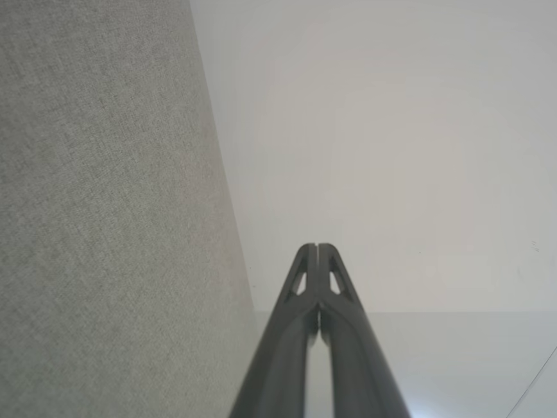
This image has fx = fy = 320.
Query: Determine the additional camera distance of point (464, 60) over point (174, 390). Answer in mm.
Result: 129 mm
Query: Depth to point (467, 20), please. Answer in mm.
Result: 376 mm
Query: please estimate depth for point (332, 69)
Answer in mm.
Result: 476 mm
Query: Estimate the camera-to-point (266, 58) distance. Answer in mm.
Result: 494 mm
